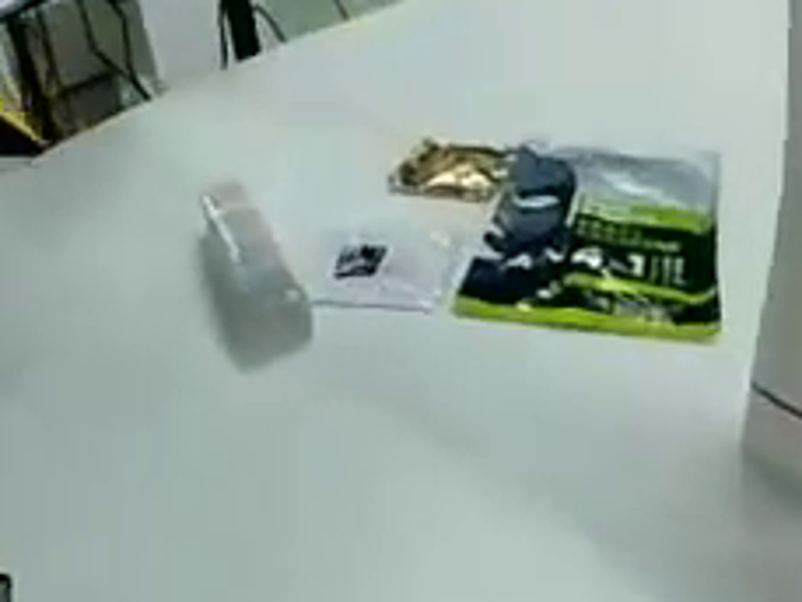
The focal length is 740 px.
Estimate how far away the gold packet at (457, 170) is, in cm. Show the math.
Physical size ≈ 6.6 cm
Opposite edges: (399, 165), (507, 176)
Size in the image = √((507 − 399)² + (176 − 165)²) = 109 px
Depth = focal length × physical size ÷ size in the image = 740 × 6.6 ÷ 109 = 44.8 cm
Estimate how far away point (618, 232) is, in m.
0.36
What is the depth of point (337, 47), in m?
0.66
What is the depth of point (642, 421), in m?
0.26
